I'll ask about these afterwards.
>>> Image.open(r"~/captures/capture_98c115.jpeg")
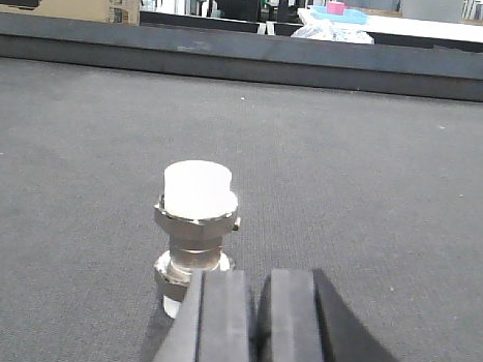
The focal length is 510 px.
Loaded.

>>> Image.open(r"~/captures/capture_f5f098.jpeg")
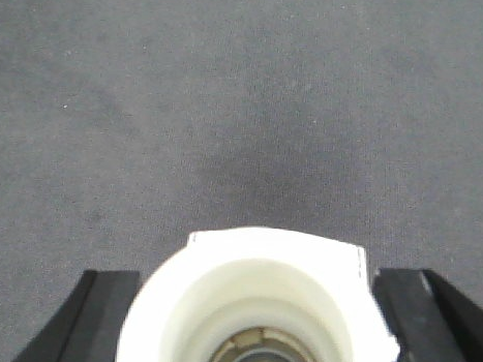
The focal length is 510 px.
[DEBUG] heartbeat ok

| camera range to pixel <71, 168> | 51.4 centimeters |
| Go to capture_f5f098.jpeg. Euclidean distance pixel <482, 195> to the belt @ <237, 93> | 27.3 centimeters |
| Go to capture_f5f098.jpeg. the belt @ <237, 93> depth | 56.0 centimeters |
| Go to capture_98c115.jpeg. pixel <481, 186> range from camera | 57.2 centimeters |
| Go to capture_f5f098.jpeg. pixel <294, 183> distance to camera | 51.1 centimeters |
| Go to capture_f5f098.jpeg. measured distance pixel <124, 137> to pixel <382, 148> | 26.8 centimeters |
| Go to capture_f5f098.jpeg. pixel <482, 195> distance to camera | 50.7 centimeters |
